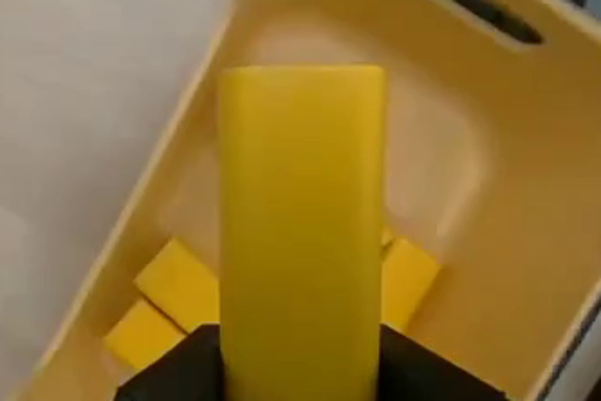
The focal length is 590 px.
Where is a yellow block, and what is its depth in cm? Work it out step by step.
Position in the image: (302, 279)
Edges: (221, 315), (379, 315)
Span in pixels = 379 - 221 = 158 px
Actual span ≈ 2.3 cm
Depth = focal length · actual span / span in pixels = 590 · 2.3 / 158 = 8.6 cm
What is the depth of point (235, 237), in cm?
8.5
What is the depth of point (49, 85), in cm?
22.8
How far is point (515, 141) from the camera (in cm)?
22.4
